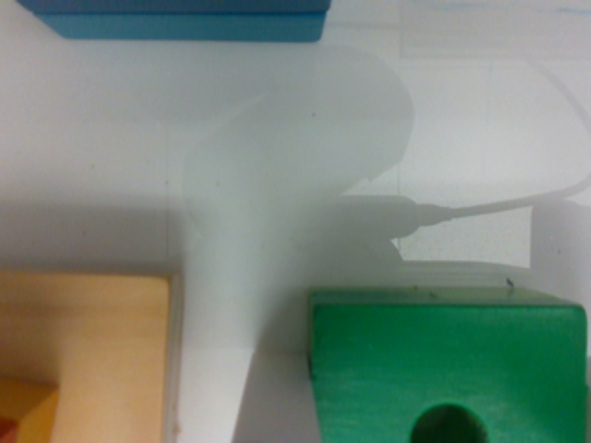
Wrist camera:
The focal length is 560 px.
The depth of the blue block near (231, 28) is 14 cm.
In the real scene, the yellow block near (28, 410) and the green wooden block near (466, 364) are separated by 9 cm, point to point.
